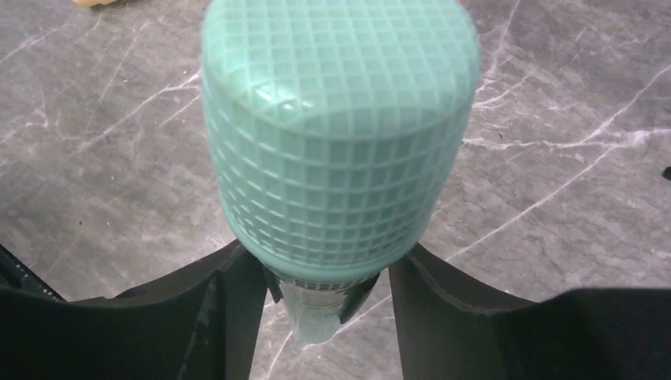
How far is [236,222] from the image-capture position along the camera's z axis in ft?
0.26

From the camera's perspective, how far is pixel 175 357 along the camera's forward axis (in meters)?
0.07

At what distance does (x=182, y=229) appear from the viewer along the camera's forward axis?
12.73 inches

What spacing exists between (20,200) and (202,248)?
196 millimetres

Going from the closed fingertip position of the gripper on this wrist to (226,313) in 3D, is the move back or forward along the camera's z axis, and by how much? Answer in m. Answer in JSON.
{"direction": "back", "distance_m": 0.055}

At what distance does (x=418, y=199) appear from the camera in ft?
0.23

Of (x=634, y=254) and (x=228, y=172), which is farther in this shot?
(x=634, y=254)

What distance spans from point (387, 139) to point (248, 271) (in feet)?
0.26

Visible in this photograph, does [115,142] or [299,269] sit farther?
[115,142]

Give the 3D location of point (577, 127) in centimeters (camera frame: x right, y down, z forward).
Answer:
(21.3, -5.6, 30.8)

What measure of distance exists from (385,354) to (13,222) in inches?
15.03

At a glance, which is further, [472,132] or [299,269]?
[472,132]

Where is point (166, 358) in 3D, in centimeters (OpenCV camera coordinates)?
(-3.3, 3.2, 6.4)

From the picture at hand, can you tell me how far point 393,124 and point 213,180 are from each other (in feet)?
0.99

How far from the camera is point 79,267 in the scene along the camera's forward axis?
32.7 cm

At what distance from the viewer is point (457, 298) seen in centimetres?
6.9

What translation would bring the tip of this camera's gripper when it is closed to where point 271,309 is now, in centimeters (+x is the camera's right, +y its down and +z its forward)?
(-5.8, 9.1, 16.0)

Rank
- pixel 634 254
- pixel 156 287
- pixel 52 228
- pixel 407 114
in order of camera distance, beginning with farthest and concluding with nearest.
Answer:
pixel 52 228 > pixel 634 254 > pixel 156 287 > pixel 407 114

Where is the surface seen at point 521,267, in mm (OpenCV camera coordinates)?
(157, 69, 298)

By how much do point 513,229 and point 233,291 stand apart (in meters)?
0.27

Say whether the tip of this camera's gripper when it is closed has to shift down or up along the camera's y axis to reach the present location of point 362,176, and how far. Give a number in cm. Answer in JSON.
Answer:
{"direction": "up", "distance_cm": 2.1}

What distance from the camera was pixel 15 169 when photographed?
1.124 ft

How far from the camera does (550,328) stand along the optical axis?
36mm

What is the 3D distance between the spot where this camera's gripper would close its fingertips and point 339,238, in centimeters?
7.9

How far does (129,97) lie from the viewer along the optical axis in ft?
1.12

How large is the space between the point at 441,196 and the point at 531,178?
0.08 m

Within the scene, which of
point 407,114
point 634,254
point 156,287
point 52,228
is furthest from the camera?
point 52,228
